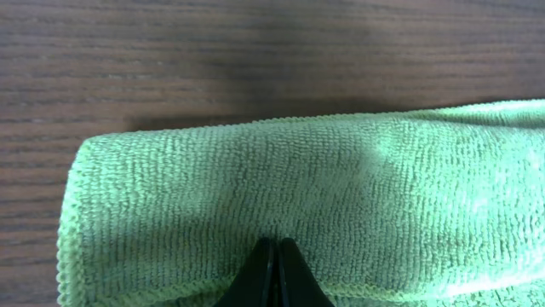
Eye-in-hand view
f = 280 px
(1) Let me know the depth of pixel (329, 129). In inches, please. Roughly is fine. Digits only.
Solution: 4
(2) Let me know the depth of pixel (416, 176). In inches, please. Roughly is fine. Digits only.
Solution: 4
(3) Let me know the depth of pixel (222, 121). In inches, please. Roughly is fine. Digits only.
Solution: 4
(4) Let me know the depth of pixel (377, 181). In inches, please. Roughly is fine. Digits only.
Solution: 4
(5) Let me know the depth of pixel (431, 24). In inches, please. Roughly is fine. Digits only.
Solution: 6
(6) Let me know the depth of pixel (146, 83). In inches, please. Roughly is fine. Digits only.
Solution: 4
